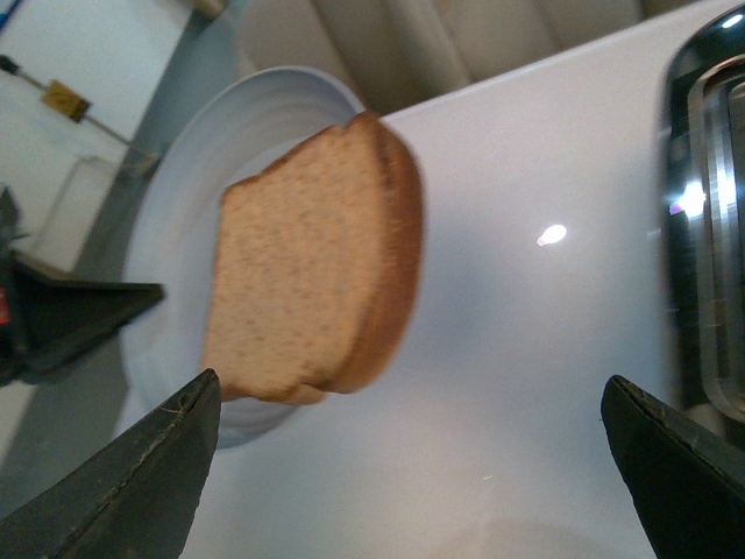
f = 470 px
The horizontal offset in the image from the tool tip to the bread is 0.028m to the left.
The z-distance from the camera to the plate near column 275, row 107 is 0.259m.
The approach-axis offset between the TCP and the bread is 0.082m.
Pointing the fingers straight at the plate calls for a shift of 0.063m to the left and 0.026m up.
